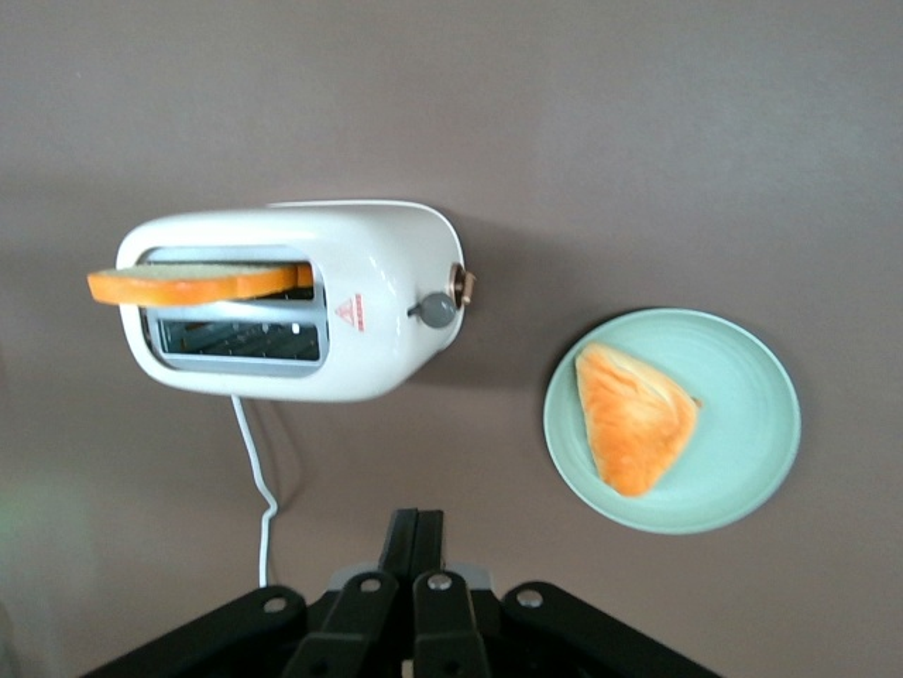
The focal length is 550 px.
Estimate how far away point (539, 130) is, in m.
0.44
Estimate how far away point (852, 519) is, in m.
0.45
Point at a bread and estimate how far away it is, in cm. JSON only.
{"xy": [641, 415], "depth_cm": 42.9}
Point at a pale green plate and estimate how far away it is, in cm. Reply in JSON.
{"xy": [738, 458], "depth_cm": 45.6}
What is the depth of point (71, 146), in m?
0.55
